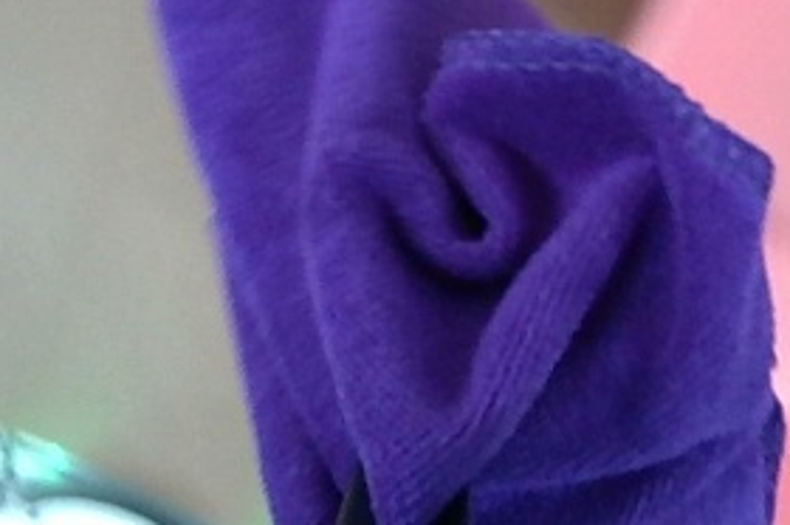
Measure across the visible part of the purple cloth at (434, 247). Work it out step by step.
Actual size ≈ 8.2 cm
Endpoints: (231, 295), (769, 170)
Apparent size = √((769 − 231)² + (295 − 170)²) = 552 px
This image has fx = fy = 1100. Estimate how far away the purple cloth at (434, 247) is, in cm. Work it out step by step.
Depth = focal length × actual size ÷ apparent size = 1100 × 8.2 ÷ 552 = 16.3 cm
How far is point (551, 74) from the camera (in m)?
0.148
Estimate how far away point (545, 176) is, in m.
0.155
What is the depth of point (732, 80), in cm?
43.1
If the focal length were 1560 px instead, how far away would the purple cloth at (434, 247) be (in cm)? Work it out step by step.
Depth = focal length × actual size ÷ apparent size = 1560 × 8.2 ÷ 552 = 23.2 cm
